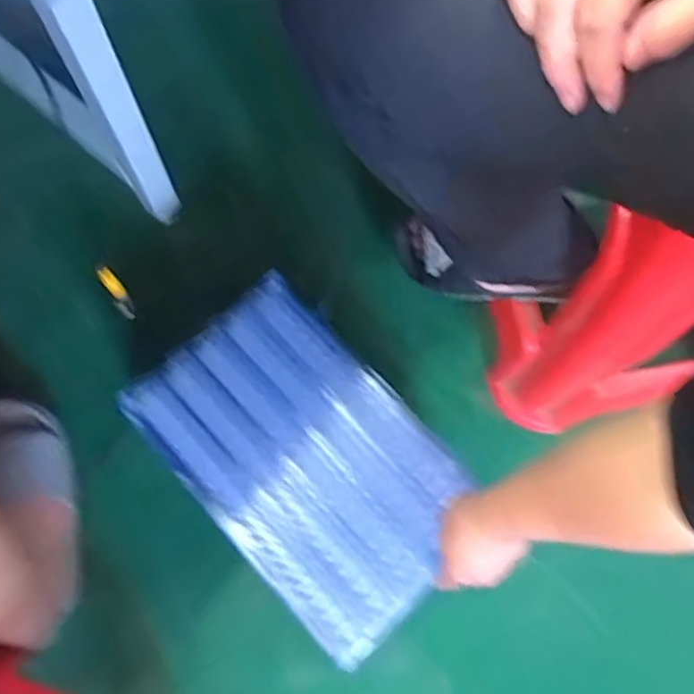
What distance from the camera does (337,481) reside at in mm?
700

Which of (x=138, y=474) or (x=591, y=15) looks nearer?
(x=591, y=15)

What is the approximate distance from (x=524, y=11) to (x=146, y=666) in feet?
2.42

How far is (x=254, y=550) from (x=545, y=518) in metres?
0.35

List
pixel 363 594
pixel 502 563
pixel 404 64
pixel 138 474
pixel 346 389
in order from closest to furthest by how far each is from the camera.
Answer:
pixel 404 64 < pixel 502 563 < pixel 363 594 < pixel 346 389 < pixel 138 474

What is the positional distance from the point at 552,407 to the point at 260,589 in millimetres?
446

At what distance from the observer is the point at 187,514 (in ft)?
2.65

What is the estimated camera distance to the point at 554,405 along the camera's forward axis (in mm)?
842

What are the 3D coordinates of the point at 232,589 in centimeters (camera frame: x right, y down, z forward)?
(-14.2, 30.1, 78.9)

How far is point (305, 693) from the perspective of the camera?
77.7cm

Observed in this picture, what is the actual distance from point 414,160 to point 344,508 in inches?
15.63

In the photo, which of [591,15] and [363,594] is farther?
[363,594]

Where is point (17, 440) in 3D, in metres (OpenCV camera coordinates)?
(-0.395, 0.113, 0.762)

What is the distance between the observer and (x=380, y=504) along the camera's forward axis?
692mm

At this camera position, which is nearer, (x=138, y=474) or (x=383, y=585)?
(x=383, y=585)

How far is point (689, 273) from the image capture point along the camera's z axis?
1.817ft

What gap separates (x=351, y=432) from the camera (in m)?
0.72

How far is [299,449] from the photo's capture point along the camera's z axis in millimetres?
709

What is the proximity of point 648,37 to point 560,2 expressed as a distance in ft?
0.15

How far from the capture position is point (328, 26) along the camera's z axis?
1.288 ft

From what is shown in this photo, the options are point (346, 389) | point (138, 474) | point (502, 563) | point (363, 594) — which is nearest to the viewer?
point (502, 563)

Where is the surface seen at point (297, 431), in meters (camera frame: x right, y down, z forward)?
(-0.055, 0.096, 0.715)

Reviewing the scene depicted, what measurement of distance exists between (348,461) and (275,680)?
294 millimetres
